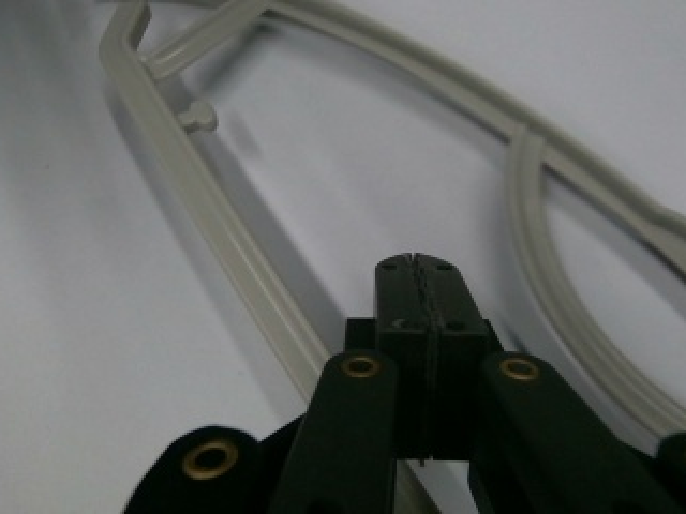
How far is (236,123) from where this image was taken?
160mm

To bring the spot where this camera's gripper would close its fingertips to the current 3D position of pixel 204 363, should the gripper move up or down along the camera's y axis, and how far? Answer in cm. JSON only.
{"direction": "down", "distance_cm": 2.2}

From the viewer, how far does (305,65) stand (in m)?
0.17

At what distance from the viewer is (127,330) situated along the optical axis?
13.4cm

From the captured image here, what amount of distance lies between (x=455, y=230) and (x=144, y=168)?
0.10 m

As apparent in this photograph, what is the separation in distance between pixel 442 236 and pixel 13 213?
136 millimetres

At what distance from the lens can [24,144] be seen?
0.541 ft

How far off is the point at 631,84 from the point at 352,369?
14.5 centimetres

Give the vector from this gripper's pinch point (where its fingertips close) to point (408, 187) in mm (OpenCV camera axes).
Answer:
(6, -28, 31)

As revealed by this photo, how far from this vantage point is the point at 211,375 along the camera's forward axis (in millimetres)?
126

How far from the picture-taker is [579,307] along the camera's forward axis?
0.317 ft

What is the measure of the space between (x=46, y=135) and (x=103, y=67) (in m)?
0.03

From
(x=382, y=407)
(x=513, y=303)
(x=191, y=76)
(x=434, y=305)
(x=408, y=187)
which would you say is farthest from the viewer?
(x=191, y=76)

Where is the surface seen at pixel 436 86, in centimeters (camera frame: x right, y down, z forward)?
(3.1, -5.6, 15.2)

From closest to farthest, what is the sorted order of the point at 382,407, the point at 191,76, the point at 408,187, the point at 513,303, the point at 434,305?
the point at 382,407 < the point at 434,305 < the point at 513,303 < the point at 408,187 < the point at 191,76

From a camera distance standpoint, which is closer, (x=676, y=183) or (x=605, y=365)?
(x=605, y=365)

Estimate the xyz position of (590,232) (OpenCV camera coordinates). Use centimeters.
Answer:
(7.2, -0.7, 13.1)

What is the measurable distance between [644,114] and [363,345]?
130 millimetres

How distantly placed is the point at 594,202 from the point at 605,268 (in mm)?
21

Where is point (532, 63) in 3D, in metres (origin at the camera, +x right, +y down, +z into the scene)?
(0.066, -0.067, 0.158)

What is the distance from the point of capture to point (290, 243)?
140mm

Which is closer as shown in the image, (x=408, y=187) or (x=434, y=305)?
(x=434, y=305)

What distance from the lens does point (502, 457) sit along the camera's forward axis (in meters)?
0.06

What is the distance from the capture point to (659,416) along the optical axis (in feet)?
0.28

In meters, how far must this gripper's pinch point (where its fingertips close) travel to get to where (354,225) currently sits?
0.03

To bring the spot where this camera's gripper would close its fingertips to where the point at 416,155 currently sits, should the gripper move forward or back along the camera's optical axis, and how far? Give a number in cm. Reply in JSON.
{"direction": "forward", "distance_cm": 3.6}
